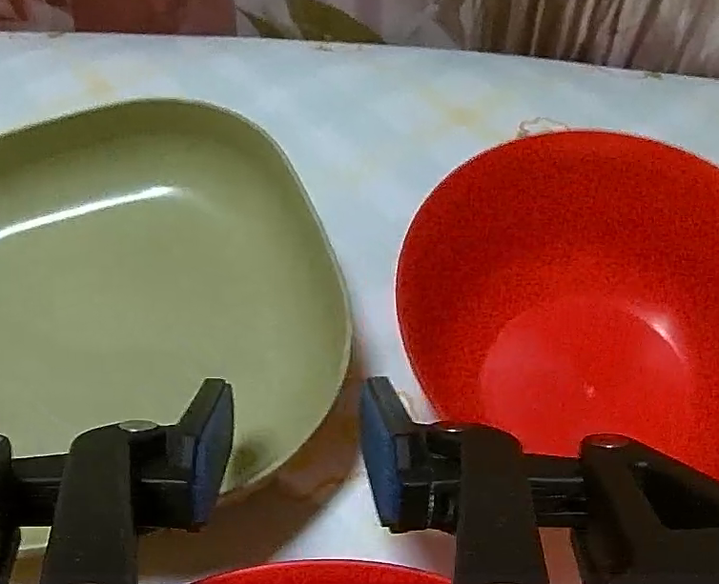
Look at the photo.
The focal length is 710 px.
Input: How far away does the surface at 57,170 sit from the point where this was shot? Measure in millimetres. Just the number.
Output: 203
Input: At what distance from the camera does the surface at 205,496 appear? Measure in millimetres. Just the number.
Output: 99
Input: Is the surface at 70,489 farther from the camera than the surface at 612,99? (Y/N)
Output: N.
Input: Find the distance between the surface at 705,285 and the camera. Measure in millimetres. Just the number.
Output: 189
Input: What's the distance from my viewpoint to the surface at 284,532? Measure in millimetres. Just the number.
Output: 176
